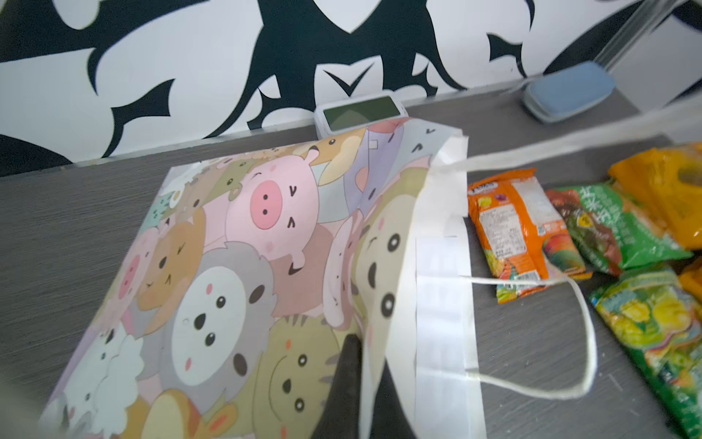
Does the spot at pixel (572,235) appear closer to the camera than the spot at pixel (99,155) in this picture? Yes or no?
yes
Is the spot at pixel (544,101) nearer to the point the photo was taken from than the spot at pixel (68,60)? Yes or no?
no
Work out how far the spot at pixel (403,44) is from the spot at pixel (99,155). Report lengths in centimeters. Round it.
50 cm
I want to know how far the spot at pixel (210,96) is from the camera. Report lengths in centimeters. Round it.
36 cm
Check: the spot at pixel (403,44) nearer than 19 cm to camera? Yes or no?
no
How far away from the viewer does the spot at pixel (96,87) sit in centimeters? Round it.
31 cm
